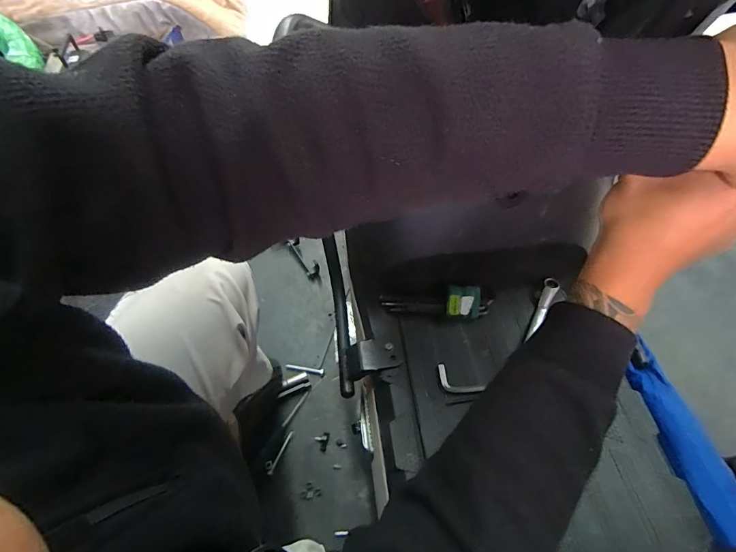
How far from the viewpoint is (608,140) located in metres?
0.180

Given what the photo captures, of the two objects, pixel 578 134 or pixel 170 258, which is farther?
pixel 170 258

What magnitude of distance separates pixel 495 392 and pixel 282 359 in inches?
27.24

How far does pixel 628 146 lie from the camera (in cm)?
18.2

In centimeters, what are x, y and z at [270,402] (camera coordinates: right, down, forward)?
(-21.7, 28.3, 86.3)

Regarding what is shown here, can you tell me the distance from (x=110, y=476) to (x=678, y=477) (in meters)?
0.613

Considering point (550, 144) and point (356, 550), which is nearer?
point (550, 144)

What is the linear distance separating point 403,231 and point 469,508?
36.7cm

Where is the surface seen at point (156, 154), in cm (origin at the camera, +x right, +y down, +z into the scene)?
(-10.3, -5.9, 18.7)

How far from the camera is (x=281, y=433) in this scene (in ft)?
2.767

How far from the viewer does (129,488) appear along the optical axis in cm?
21.1

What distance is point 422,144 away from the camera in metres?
0.195

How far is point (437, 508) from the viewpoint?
0.287 m

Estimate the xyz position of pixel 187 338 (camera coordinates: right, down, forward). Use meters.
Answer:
(-0.229, 0.079, 0.490)

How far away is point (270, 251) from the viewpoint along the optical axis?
1090 mm

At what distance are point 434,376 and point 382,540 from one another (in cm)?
30.4

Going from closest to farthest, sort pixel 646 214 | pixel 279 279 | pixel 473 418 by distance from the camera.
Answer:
pixel 646 214 → pixel 473 418 → pixel 279 279

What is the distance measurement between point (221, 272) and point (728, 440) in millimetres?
993

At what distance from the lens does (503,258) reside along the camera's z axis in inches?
23.24

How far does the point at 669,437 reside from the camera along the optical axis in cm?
52.5

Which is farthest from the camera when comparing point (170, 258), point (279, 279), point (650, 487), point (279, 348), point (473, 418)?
point (279, 279)

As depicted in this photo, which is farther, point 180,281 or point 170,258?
point 180,281

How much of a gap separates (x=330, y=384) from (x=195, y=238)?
2.450ft
